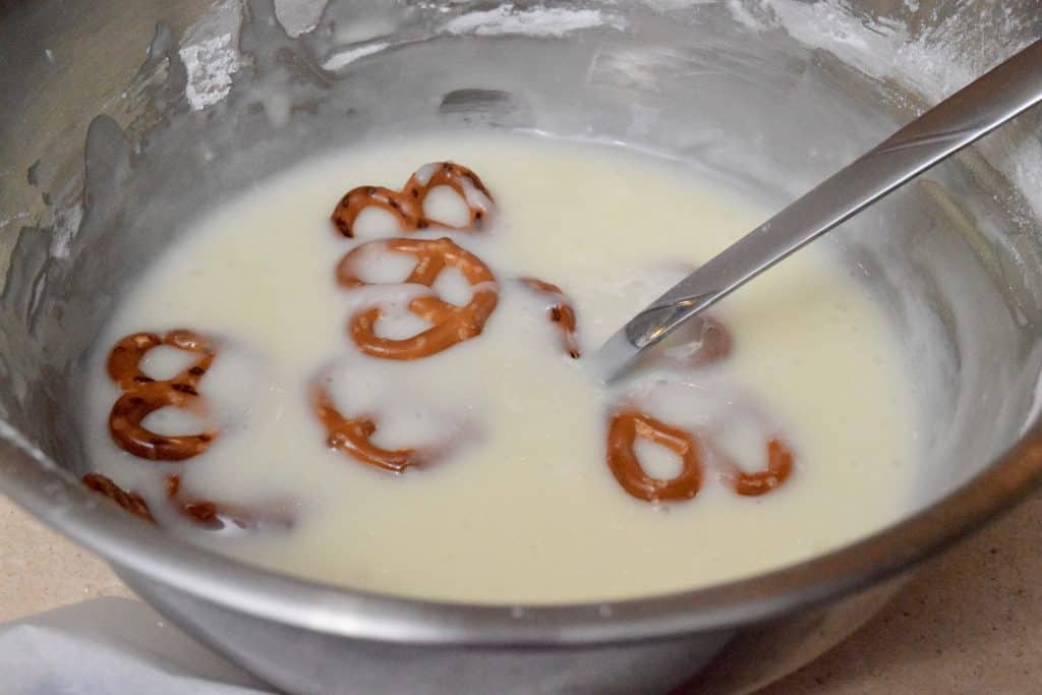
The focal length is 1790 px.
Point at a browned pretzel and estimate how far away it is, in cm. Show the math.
Pixel: (416, 199)
Edge pixels: (333, 212), (486, 188)
Span in pixels = √((486 - 333)² + (212 - 188)²) = 155 px
Real span ≈ 4.3 cm
Depth = focal length · real span / span in pixels = 1790 · 4.3 / 155 = 49.7 cm
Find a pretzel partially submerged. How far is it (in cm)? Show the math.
Pixel: (690, 461)
Edge pixels: (606, 450), (788, 477)
Span in pixels = √((788 - 606)² + (477 - 450)²) = 184 px
Real span ≈ 4.4 cm
Depth = focal length · real span / span in pixels = 1790 · 4.4 / 184 = 42.8 cm
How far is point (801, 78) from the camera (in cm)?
51.4
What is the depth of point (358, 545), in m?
0.41
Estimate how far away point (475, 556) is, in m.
0.41
